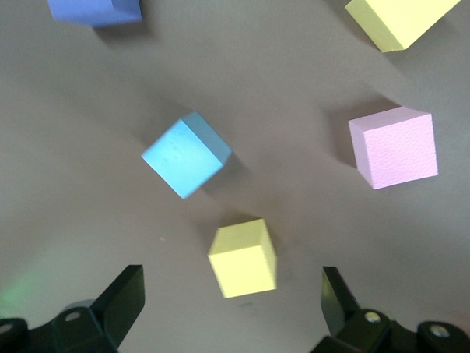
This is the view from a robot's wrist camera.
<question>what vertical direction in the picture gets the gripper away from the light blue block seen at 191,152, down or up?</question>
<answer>down</answer>
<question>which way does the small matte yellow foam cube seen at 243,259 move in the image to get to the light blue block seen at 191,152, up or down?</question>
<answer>up</answer>
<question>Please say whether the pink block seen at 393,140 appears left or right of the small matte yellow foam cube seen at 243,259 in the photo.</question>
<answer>right</answer>
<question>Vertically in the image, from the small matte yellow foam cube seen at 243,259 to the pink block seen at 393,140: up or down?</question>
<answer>up</answer>
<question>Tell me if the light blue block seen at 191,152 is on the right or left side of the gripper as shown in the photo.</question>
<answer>left</answer>
